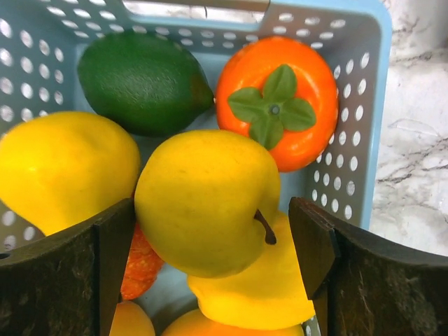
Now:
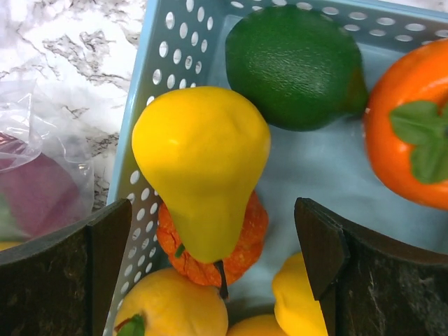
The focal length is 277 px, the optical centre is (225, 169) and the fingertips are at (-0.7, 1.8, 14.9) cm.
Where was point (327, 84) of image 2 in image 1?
[172, 90]
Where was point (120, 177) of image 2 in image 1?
out of view
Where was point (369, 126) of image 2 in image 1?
[218, 114]
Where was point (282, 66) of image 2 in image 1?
[129, 83]
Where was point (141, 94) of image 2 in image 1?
out of view
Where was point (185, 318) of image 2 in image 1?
out of view
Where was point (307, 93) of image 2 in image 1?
[158, 100]
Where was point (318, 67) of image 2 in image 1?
[160, 78]
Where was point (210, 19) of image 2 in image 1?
[58, 51]
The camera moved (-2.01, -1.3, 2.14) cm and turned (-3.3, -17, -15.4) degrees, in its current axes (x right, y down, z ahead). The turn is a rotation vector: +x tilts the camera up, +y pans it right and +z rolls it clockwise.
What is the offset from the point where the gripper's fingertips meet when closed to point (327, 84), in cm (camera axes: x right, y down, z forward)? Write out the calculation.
Match in image 1: (172, 90)
Lens distortion: small
Without the rotation = (172, 90) rotated by (3.3, 17, 15.4) degrees = (279, 72)
Parallax in x = 279 - 327 = -48 px
Pixels from centre = 279 - 225 = 54 px
Depth = (focal length × move right - pixels from centre × move ahead) / parallax = (277 × (-2.01) - 54 × 2.14) / (-48) = (-556.77 - 115.56) / (-48) = -672.33 / (-48) = 14.0 cm
Right of the camera = (x - centre x) × depth / focal length = (327 - 225) × 14.0 / 277 = 5.2 cm
Down from the camera = (y - centre y) × depth / focal length = (84 - 169) × 14.0 / 277 = -4.3 cm
Offset = (right, down, depth) - fingertips = (5.2, -4.3, 14.0) - (-0.7, 1.8, 14.9) = (5.9, -6.1, -0.9) cm
Between the fingers? no
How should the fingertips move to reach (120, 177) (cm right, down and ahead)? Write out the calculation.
Match in image 1: out of view, so can't triangulate
Estimated depth ≈ 14.9 cm
Right of the camera = (x - centre x) × depth / focal length = (120 - 225) × 14.9 / 277 = -5.6 cm
Down from the camera = (y - centre y) × depth / focal length = (177 - 169) × 14.9 / 277 = 0.4 cm
Offset = (right, down, depth) - fingertips = (-5.6, 0.4, 14.9) - (-0.7, 1.8, 14.9) = (-4.9, -1.4, 0.0) cm
Between the fingers? no
